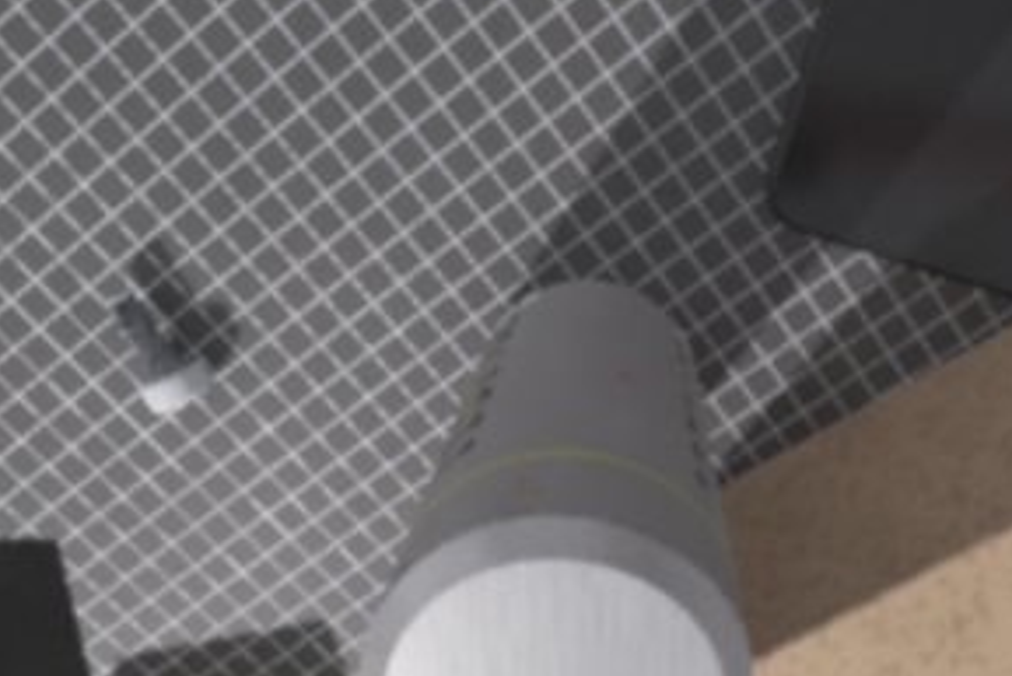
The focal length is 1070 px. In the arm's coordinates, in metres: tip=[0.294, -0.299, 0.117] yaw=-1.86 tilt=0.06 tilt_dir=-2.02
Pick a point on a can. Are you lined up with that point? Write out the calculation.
Can: at (569, 558)
Spot straight below the gripper: (612, 263)
Offset right in the picture ≈ -0.003 m
Offset up in the picture ≈ -0.006 m
Picture right, in the arm's axes = (cos(yaw), sin(yaw)) = (cos(-1.86), sin(-1.86)) = (-0.285, -0.958)
Picture up, in the arm's axes = (-sin(yaw), cos(yaw)) = (0.958, -0.285)
Move = offset right × picture right + offset up × picture up = -0.003 × (-0.285, -0.958) + (-0.006) × (0.958, -0.285) = (-0.005, 0.005) m
Goal = tip + move = (0.294, -0.299) + (-0.005, 0.005) = (0.289, -0.294) m
Length of the move = √((-0.005)² + 0.005²) = 0.007 m
Lined up (within 0.02 m)? 0.007 < 0.02, so yes
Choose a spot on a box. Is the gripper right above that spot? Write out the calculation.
Box: at (957, 569)
Spot straight below the gripper: (612, 263)
Offset right in the picture ≈ 0.064 m
Offset up in the picture ≈ -0.039 m
Picture right, in the arm's axes = (cos(yaw), sin(yaw)) = (cos(-1.86), sin(-1.86)) = (-0.285, -0.958)
Picture up, in the arm's axes = (-sin(yaw), cos(yaw)) = (0.958, -0.285)
Move = offset right × picture right + offset up × picture up = 0.064 × (-0.285, -0.958) + (-0.039) × (0.958, -0.285) = (-0.056, -0.050) m
Goal = tip + move = (0.294, -0.299) + (-0.056, -0.050) = (0.238, -0.349) m
Length of the move = √((-0.056)² + (-0.050)²) = 0.075 m
Lined up (within 0.02 m)? 0.075 ≥ 0.02, so no
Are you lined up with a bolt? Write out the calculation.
Bolt: at (159, 359)
Spot straight below the gripper: (612, 263)
Offset right in the picture ≈ -0.105 m
Offset up in the picture ≈ -0.019 m
Picture right, in the arm's axes = (cos(yaw), sin(yaw)) = (cos(-1.86), sin(-1.86)) = (-0.285, -0.958)
Picture up, in the arm's axes = (-sin(yaw), cos(yaw)) = (0.958, -0.285)
Move = offset right × picture right + offset up × picture up = -0.105 × (-0.285, -0.958) + (-0.019) × (0.958, -0.285) = (0.012, 0.106) m
Goal = tip + move = (0.294, -0.299) + (0.012, 0.106) = (0.306, -0.193) m
Length of the move = √(0.012² + 0.106²) = 0.107 m
Lined up (within 0.02 m)? 0.107 ≥ 0.02, so no
